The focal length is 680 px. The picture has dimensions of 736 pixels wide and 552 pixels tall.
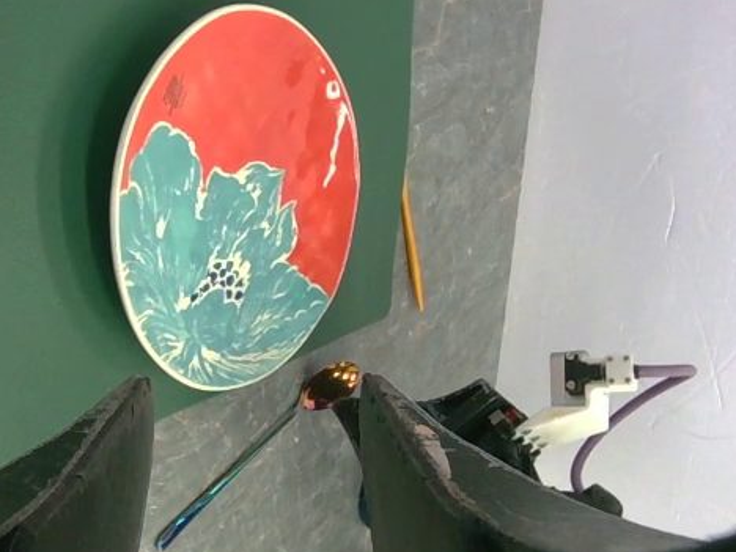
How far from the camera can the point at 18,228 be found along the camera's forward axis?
28.4 centimetres

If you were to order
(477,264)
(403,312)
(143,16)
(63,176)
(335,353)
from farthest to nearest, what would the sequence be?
(477,264)
(403,312)
(335,353)
(143,16)
(63,176)

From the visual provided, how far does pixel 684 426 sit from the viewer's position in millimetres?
880

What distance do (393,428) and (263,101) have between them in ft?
1.052

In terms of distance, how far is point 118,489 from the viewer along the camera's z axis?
102mm

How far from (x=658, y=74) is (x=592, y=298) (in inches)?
10.59

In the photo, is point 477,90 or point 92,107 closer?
point 92,107

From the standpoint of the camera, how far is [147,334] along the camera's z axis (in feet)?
1.079

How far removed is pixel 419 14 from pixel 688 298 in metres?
0.491

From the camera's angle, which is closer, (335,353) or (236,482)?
(236,482)

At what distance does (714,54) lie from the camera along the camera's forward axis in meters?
0.793

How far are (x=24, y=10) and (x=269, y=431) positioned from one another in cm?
32.3

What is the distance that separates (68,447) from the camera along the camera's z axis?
9.4cm

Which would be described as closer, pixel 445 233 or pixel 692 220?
pixel 445 233

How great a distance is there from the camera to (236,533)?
1.562 feet

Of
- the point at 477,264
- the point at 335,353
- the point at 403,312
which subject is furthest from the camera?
the point at 477,264

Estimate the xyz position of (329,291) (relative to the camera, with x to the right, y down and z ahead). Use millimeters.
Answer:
(-28, 11, 474)

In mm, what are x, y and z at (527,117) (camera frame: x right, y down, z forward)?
(186, -190, 861)

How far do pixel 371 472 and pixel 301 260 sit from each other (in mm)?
335

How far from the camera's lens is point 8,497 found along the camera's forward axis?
0.075 metres

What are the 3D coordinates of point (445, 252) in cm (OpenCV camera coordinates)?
(7.6, -2.3, 71.6)

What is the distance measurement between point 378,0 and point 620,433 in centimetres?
65.1

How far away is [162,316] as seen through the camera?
0.348m
